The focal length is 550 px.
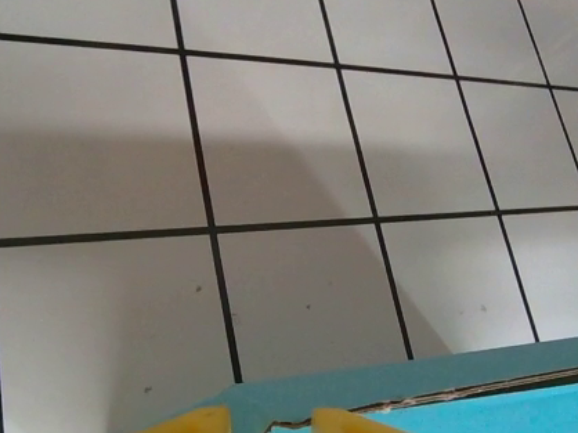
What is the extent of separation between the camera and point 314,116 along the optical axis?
0.319 meters

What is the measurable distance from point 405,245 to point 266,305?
0.321ft

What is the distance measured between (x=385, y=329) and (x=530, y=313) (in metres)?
0.114

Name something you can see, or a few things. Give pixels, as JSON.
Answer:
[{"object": "paper box", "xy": [541, 418]}]

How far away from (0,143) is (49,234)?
46 millimetres

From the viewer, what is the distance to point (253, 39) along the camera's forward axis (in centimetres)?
31.8

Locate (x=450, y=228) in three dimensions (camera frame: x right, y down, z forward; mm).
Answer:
(98, 8, 339)

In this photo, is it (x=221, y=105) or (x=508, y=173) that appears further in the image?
(x=508, y=173)

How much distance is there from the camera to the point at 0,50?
0.247 meters

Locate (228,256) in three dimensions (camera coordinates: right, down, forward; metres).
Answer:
(-0.029, 0.020, 0.265)

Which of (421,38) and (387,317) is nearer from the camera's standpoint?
(387,317)

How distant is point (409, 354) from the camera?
0.294 meters

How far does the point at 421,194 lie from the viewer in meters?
0.337

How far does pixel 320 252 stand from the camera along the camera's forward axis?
0.951 feet

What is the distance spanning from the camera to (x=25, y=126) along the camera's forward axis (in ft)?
0.788

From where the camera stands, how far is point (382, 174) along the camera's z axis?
328 mm

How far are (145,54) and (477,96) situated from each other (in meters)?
0.236

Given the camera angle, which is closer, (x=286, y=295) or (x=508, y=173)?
(x=286, y=295)
